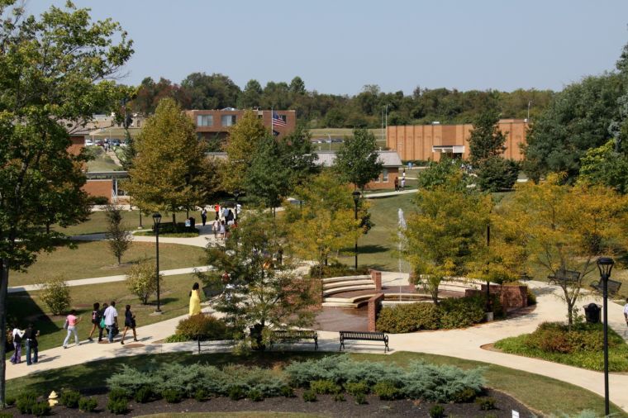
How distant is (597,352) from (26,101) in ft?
58.0

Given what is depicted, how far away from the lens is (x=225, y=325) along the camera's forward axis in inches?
876

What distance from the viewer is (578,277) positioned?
2347cm

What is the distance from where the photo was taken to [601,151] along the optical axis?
45156 mm

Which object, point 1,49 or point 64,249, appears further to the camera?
point 64,249

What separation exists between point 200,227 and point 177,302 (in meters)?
21.9

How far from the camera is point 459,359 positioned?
22047mm

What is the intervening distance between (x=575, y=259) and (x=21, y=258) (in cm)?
1736

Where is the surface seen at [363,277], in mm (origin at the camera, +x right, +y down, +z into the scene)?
(2288, 3120, 33594)

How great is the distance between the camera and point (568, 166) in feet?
163

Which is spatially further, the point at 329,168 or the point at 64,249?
the point at 329,168

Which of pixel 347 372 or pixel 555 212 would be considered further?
pixel 555 212

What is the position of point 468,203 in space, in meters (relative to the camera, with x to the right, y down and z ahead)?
(6.15, -0.21, 29.12)

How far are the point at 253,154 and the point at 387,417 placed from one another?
149 ft

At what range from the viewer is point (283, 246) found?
22.4m

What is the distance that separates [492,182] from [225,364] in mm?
43964

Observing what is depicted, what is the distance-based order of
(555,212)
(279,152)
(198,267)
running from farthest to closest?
(279,152), (198,267), (555,212)

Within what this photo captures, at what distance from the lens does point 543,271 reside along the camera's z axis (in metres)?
30.5

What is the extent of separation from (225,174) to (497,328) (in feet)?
124

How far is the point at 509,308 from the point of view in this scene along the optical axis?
29219 mm

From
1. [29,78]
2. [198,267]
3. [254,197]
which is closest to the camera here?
[29,78]

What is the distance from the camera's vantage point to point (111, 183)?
219 ft

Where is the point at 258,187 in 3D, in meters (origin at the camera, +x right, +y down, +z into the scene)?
(-3.89, -1.53, 51.22)
